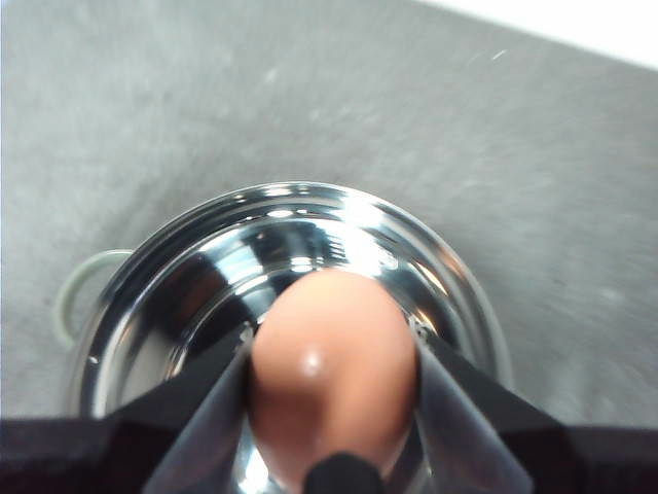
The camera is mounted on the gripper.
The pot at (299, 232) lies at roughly 0.292 m from the camera.
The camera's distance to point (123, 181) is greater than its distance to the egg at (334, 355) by 0.388 m.
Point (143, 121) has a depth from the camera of 0.523 m.
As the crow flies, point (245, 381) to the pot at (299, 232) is 0.185 m.
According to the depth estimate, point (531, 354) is 0.372 m from the camera.
